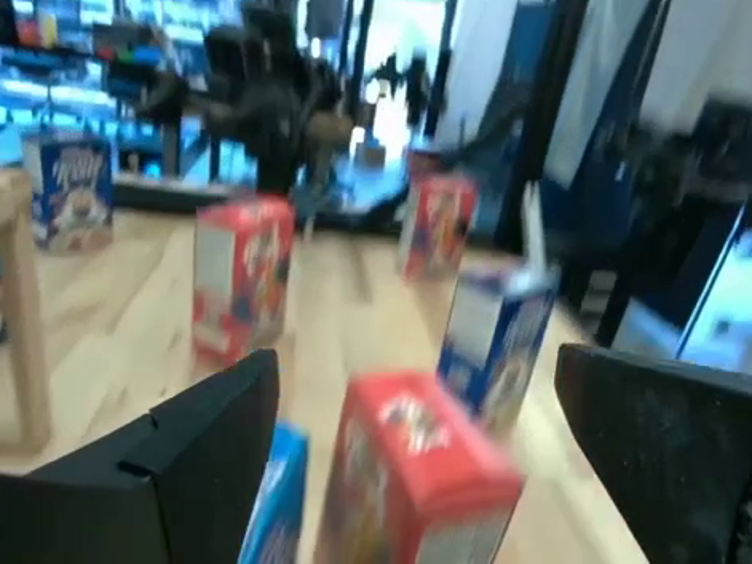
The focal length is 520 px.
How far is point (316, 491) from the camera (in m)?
0.327
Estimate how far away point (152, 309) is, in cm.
50.0
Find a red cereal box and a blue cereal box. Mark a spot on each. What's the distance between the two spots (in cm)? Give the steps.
Red cereal box: at (425, 484), depth ≈ 17.6 cm
Blue cereal box: at (67, 163), depth ≈ 55.6 cm
Difference in the image plane ≈ 39.7 cm
Depth difference = 55.6 - 17.6 = 38.0 cm
Straight-line distance = √(difference in the image plane² + depth difference²) = √(39.7² + 38.0²) = 55.0 cm
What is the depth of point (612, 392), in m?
0.085
